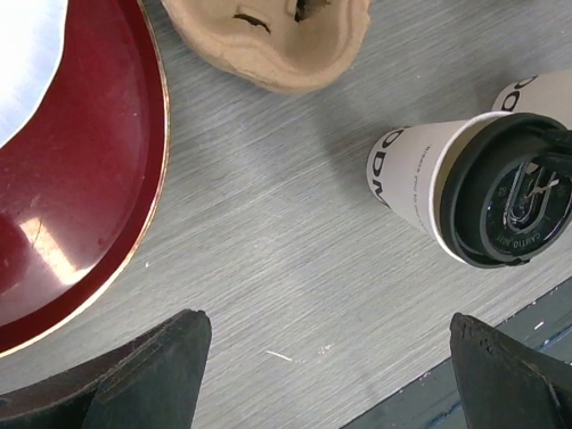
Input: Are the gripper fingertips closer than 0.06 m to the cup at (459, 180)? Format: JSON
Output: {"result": false}
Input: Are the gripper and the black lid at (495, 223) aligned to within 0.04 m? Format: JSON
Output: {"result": false}
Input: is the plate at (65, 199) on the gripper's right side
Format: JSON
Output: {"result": false}
